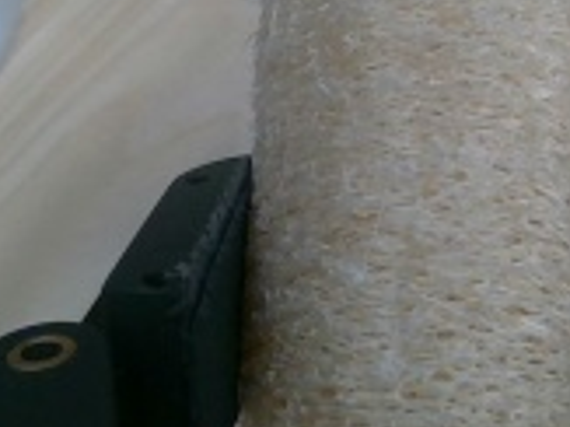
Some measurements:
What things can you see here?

A dark gripper part, a rough beige fibrous object and a pale surface behind them.

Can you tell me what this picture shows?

A close-up of a dark gripper finger up against a rough, fibrous beige object, with a pale, blurry surface behind.

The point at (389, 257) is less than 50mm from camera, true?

nope

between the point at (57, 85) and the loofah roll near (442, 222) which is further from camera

point at (57, 85)

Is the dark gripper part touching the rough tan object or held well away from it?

It looks to be touching it

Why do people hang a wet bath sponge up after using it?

Hanging it up helps it dry out, so it is less likely to grow mould or smell.

